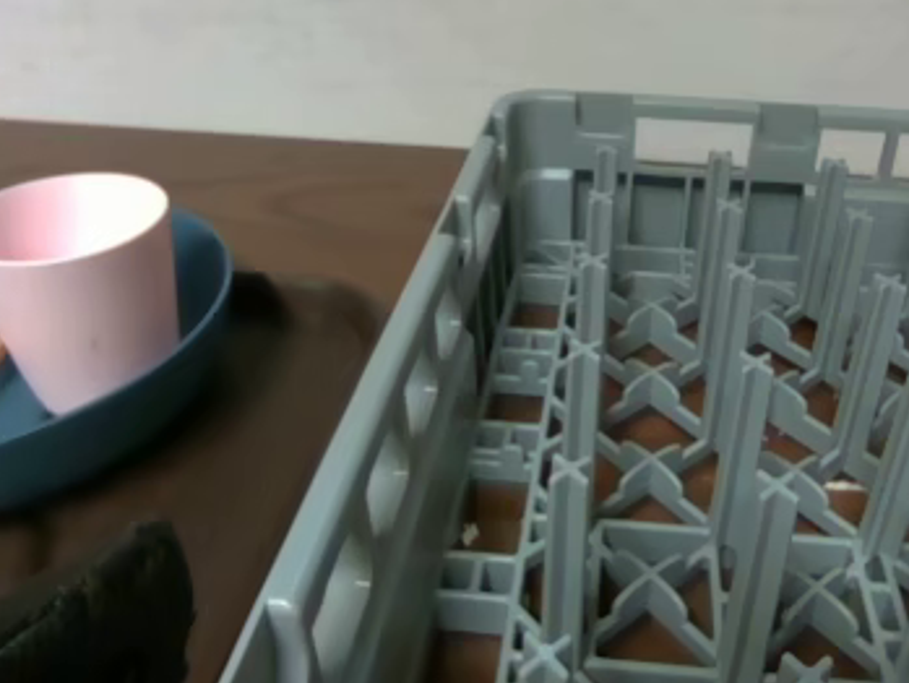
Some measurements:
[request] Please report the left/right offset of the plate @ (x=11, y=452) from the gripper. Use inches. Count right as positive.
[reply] -7.5
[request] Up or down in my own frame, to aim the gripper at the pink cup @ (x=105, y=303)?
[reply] down
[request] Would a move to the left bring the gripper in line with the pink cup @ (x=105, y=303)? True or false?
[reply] True.
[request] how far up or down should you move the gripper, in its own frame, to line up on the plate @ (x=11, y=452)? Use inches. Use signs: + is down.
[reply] 3.8
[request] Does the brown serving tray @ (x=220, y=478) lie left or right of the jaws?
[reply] left
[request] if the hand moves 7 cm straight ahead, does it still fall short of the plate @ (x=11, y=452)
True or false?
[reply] True.
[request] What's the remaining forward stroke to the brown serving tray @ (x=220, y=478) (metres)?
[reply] 0.193
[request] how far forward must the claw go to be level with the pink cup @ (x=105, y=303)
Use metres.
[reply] 0.201
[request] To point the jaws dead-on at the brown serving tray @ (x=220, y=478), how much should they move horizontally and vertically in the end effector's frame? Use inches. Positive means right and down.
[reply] -5.6, 5.3
